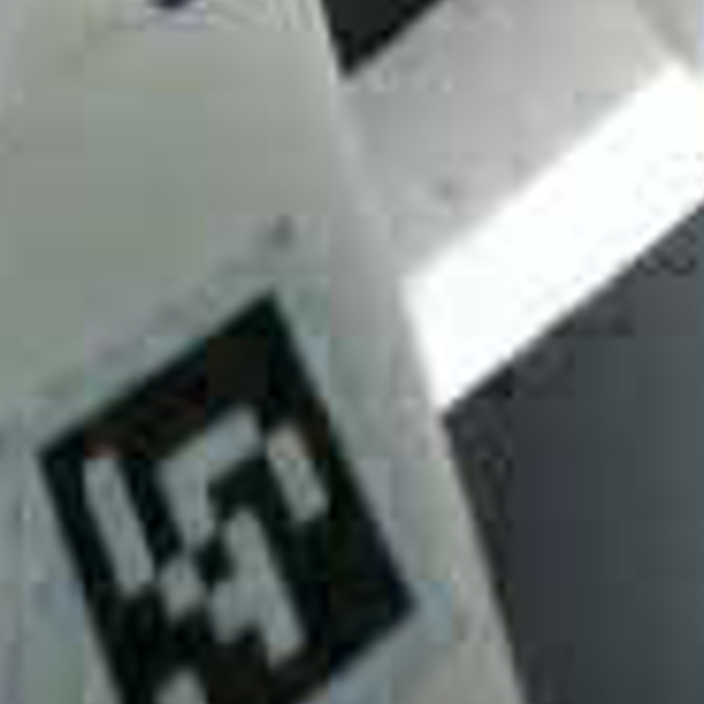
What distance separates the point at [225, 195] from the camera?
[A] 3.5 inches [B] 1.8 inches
[A] 3.5 inches
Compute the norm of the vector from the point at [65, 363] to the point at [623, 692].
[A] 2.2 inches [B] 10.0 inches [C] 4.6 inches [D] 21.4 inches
[B] 10.0 inches
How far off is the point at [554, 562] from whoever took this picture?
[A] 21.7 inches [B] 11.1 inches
[B] 11.1 inches
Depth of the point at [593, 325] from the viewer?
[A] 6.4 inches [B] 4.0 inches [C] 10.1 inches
[C] 10.1 inches
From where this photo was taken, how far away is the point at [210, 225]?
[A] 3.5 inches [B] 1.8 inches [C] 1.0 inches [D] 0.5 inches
[A] 3.5 inches
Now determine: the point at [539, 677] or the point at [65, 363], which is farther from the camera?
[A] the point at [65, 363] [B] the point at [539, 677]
[B] the point at [539, 677]
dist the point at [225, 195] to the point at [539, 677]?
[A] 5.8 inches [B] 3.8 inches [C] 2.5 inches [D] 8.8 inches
[D] 8.8 inches
